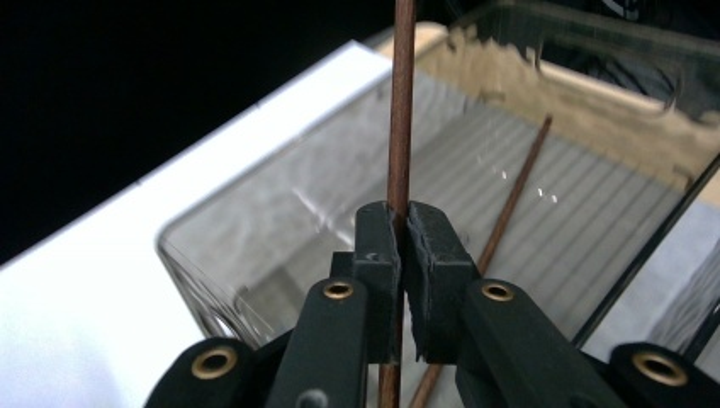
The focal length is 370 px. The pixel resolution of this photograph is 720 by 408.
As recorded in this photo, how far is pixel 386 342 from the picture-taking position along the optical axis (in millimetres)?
75

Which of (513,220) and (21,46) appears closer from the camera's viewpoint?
(513,220)

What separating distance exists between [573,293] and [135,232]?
0.303 meters

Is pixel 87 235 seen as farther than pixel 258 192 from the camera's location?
Yes

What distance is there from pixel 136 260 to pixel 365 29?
41.3 centimetres

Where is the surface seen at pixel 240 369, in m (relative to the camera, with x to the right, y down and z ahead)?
(-0.018, 0.025, 0.055)

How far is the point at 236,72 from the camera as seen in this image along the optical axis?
44.6 cm

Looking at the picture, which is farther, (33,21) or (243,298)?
(33,21)

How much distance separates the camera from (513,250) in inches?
8.56

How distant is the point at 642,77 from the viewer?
214mm

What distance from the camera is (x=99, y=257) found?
27.5 cm

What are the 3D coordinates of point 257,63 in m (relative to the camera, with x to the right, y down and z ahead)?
(-0.129, -0.176, 0.463)

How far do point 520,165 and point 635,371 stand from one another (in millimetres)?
217

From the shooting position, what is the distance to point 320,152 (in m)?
0.214

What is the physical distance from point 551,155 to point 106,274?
0.326m

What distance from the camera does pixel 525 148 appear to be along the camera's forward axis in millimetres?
261

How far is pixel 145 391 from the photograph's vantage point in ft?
0.682
